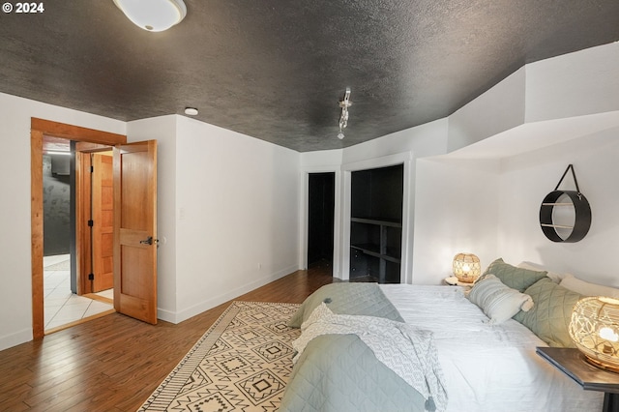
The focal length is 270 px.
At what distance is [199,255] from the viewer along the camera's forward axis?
11.5 feet

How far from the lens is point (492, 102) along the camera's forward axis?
2.23m

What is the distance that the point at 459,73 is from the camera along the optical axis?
2.03 meters

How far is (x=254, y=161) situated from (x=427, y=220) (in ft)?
8.90

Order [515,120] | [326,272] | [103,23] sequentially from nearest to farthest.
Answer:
[103,23]
[515,120]
[326,272]

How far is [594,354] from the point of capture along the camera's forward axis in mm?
1394

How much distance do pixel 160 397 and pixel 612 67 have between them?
369cm

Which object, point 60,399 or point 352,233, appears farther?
point 352,233

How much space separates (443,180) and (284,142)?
2.55 metres

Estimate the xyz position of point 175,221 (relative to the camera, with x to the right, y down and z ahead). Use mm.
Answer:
(-1588, 189, 3227)

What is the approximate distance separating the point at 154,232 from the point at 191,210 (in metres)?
0.48

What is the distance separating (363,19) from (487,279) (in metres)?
2.40

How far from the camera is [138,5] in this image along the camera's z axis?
1280 millimetres

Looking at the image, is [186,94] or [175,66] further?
[186,94]

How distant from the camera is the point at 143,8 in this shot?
4.26 feet

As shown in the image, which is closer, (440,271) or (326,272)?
(440,271)

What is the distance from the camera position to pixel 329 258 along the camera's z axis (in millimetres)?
6660

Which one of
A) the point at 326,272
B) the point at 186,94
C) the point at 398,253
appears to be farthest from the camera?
the point at 326,272

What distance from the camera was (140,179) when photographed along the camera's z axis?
10.6 ft

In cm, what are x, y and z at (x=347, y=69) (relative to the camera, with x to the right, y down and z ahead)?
(27, -98, 195)

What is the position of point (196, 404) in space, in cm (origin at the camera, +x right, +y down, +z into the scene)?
(-79, 140, 192)

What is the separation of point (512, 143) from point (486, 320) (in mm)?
1569

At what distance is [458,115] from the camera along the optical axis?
111 inches
